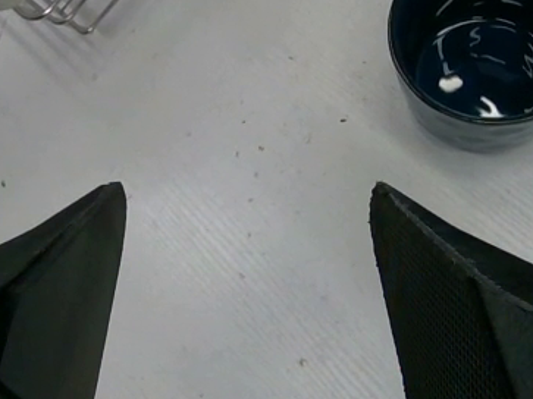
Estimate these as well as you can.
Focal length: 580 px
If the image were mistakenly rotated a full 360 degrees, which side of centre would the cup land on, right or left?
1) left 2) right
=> 2)
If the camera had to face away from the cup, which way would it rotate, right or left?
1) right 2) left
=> 2)
